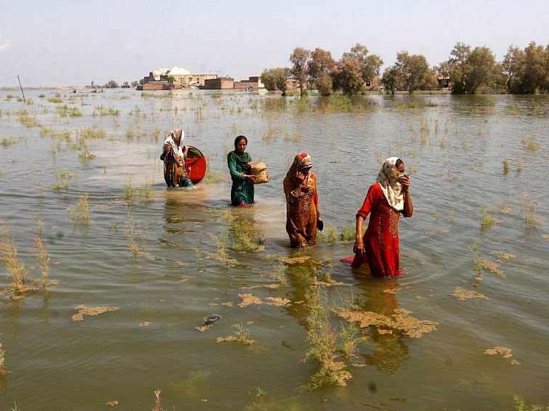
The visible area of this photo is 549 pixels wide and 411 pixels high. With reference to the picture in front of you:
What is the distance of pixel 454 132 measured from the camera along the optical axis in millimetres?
19326

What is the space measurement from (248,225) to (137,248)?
6.04 ft

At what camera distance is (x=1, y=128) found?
76.7 feet

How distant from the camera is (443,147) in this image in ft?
51.9

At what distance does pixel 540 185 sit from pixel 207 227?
6885 millimetres

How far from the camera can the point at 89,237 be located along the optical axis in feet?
24.5

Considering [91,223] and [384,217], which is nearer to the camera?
[384,217]

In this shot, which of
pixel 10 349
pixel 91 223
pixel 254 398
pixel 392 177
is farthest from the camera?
pixel 91 223

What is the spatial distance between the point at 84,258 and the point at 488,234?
217 inches

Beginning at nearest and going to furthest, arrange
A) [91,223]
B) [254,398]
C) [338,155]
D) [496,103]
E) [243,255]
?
[254,398], [243,255], [91,223], [338,155], [496,103]

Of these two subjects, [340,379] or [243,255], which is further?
[243,255]

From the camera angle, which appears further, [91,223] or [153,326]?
[91,223]

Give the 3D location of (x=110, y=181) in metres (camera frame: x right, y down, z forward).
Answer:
(-3.61, -0.53, 11.64)

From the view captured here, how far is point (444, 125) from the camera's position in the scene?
21.6 meters

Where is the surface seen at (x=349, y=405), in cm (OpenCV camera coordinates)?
(51, 136, 353)

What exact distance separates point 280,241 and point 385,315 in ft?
8.57

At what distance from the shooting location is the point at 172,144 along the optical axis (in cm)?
1049

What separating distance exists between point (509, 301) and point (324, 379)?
2.51 meters

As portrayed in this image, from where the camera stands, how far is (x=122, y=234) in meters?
7.59

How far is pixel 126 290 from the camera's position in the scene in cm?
554

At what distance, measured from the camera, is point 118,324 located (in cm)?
476

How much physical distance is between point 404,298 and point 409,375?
1.44 m

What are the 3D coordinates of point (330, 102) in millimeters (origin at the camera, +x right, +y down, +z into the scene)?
(4259, -7885, 39718)
